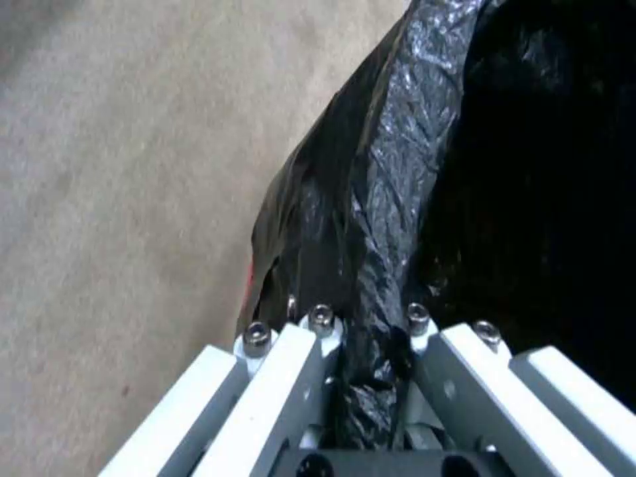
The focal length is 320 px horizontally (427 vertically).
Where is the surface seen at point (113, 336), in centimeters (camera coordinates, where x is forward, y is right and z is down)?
(35.2, -22.5, 8.1)

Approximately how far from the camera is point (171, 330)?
0.379 m

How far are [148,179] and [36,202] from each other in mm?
114

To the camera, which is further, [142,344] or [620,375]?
[142,344]

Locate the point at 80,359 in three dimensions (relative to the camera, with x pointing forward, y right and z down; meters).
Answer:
(0.334, -0.248, 0.095)

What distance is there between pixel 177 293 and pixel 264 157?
197 mm

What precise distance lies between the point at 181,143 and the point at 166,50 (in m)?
0.115

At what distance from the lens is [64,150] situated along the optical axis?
376 millimetres

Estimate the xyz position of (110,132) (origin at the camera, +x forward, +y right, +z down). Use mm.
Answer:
(403, -261, -100)

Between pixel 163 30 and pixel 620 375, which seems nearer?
pixel 620 375

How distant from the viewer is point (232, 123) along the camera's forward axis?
48.5 centimetres

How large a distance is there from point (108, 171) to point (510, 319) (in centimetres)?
44.0

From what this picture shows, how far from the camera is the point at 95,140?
393mm

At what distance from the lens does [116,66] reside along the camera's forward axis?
42.7cm

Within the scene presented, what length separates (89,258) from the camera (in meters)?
0.361

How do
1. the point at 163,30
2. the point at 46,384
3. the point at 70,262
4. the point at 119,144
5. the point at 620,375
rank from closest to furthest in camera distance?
the point at 620,375
the point at 46,384
the point at 70,262
the point at 119,144
the point at 163,30

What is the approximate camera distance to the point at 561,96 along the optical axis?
0.191 meters

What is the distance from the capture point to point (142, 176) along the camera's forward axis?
40.7cm

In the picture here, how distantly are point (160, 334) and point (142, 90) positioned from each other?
0.248m

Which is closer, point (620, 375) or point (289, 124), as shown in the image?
point (620, 375)

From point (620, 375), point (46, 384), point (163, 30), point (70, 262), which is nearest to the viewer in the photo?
point (620, 375)

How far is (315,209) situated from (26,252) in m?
0.369

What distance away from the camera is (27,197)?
13.75 inches
